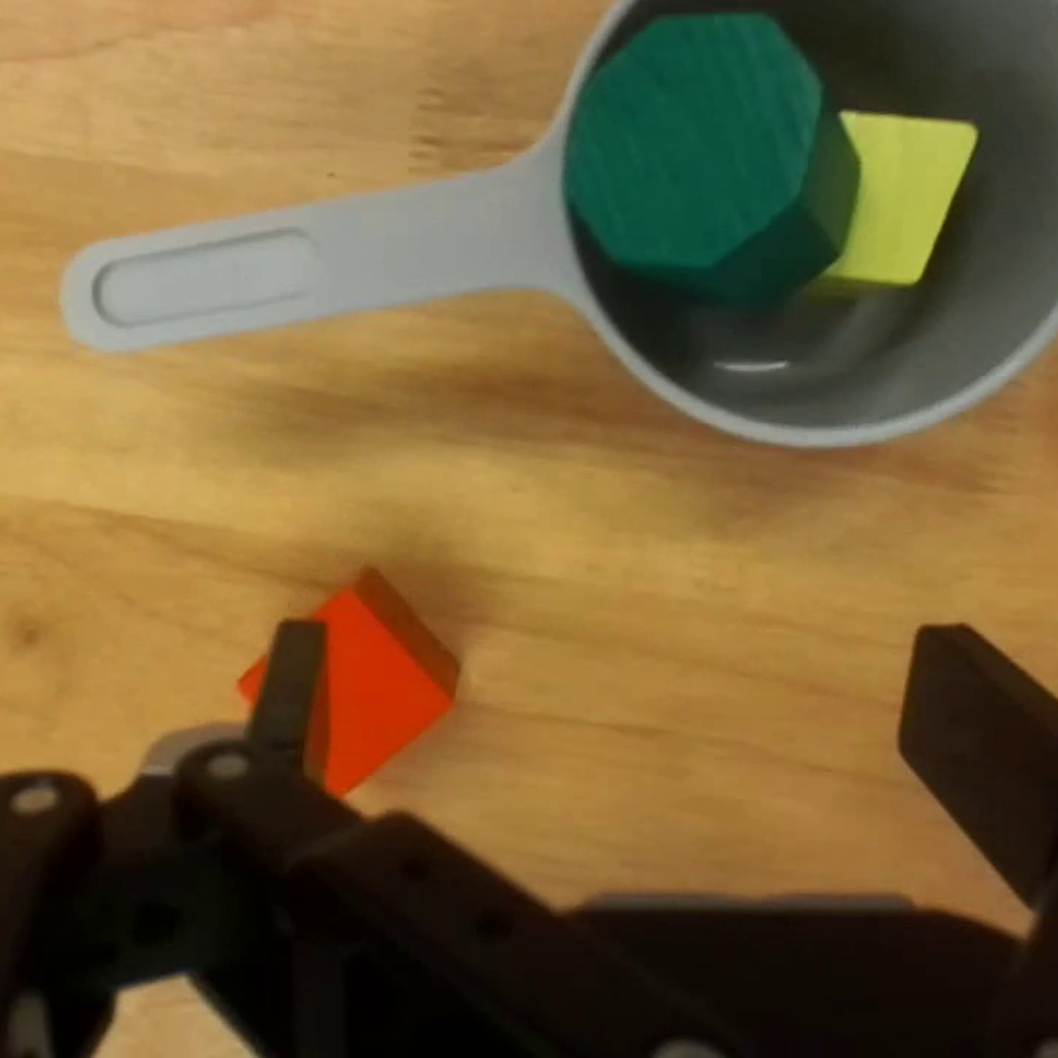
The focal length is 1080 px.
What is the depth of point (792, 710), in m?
0.238
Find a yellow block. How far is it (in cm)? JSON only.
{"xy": [905, 190], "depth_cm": 18.5}
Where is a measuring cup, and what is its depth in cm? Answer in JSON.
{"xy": [997, 294], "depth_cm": 18.5}
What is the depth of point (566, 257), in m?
0.173
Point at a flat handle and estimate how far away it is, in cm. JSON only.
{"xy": [351, 256], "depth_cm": 17.6}
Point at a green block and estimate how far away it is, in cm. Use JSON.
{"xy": [694, 138], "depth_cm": 15.8}
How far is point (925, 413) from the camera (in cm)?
17.0
